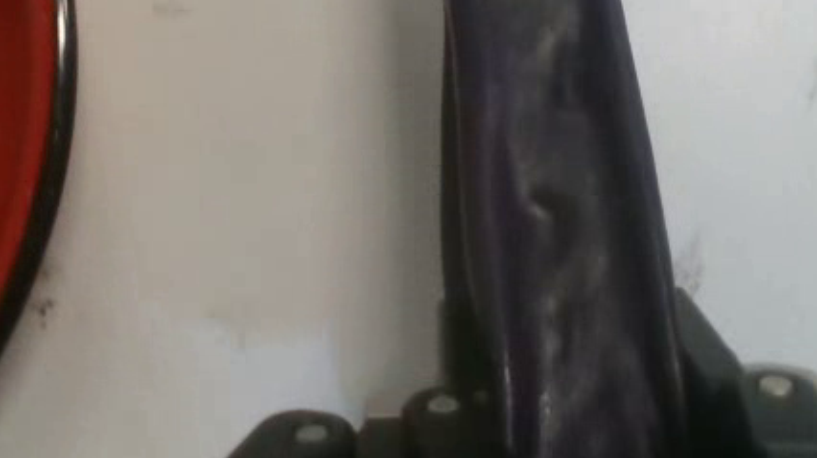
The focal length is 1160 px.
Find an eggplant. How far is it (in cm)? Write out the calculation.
Position in the image: (555, 246)
Edges: (445, 131), (642, 113)
Apparent size = √((642 − 445)² + (131 − 113)²) = 198 px
Physical size ≈ 2.9 cm
Distance = focal length × physical size ÷ apparent size = 1160 × 2.9 ÷ 198 = 17.0 cm
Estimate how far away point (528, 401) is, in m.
0.155
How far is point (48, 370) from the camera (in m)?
0.249
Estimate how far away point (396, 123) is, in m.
0.254
